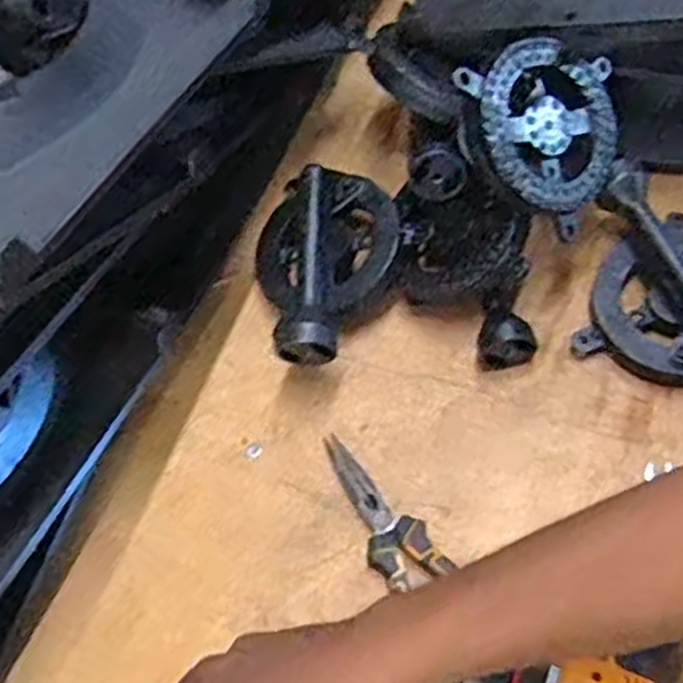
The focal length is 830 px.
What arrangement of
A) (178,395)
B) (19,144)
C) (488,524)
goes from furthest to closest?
1. (178,395)
2. (488,524)
3. (19,144)

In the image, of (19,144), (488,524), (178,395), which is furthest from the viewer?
(178,395)

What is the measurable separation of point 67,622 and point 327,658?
255 mm

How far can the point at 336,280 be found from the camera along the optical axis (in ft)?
2.319

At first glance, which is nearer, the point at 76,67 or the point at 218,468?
the point at 76,67

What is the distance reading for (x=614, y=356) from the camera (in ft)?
2.133

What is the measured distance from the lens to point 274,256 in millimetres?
723

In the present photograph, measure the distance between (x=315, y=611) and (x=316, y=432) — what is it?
13.4cm

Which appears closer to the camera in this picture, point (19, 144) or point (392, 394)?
point (19, 144)

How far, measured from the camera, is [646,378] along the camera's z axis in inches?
25.28

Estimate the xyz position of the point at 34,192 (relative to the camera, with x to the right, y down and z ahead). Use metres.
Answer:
(-0.161, -0.079, 0.448)

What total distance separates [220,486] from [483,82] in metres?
0.370

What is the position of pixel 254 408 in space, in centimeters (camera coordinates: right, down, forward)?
(-7.0, 5.4, 69.0)

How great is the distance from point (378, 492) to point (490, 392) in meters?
0.123

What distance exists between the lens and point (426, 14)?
0.707 m

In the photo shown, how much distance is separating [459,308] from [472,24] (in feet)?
0.801

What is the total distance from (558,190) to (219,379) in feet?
1.040

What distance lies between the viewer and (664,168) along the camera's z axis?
0.714 meters

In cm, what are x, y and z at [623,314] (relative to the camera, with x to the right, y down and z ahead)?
(22.8, -2.2, 65.5)

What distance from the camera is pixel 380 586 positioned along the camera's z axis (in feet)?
1.999

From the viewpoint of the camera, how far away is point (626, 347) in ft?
2.117

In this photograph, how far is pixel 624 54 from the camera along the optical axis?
666 millimetres

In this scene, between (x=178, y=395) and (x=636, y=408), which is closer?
(x=636, y=408)
